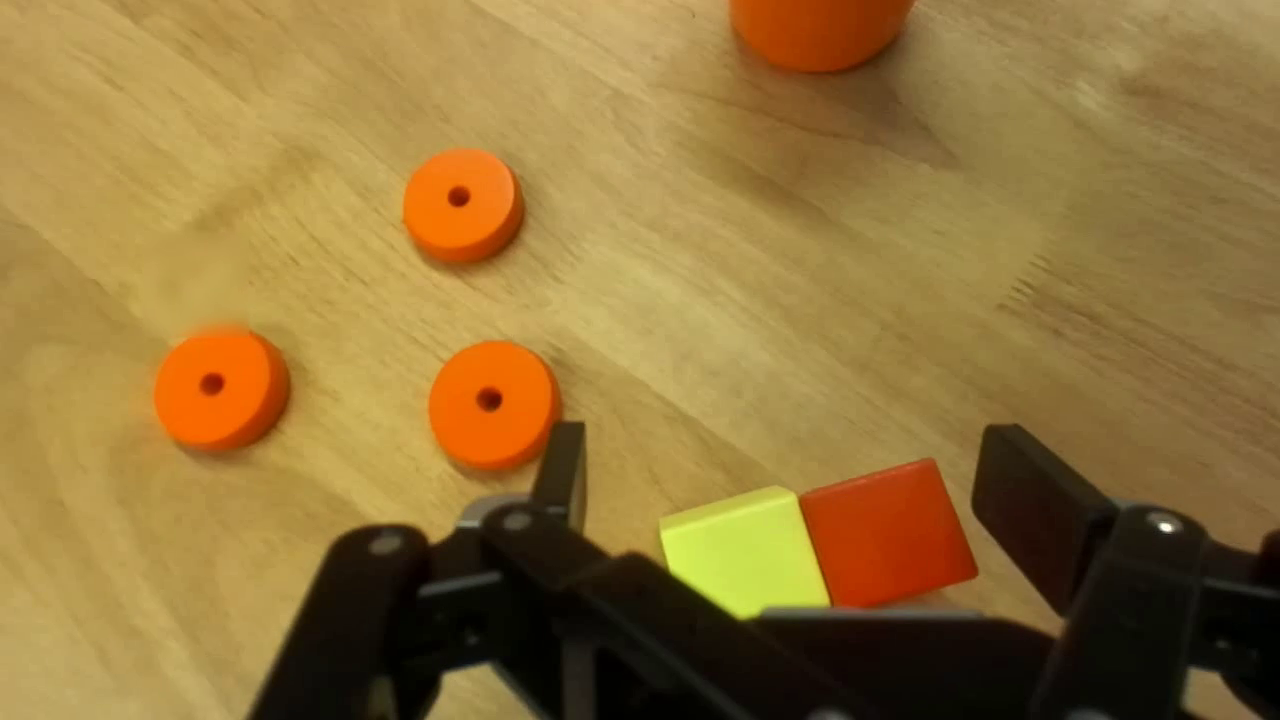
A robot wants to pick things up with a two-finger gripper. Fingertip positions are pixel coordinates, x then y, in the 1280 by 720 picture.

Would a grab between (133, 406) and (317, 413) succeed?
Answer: Yes

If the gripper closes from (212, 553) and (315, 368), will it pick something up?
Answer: No

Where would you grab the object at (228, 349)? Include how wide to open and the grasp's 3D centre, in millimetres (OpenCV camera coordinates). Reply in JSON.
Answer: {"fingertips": [[179, 481], [276, 304]], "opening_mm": 58, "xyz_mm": [-124, 8, 220]}

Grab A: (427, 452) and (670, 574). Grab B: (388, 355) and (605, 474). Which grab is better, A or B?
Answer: B

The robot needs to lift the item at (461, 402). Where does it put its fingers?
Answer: [[424, 486], [563, 331]]

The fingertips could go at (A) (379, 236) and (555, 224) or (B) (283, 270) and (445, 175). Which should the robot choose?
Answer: A

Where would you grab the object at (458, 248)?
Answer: [[385, 260], [547, 166]]

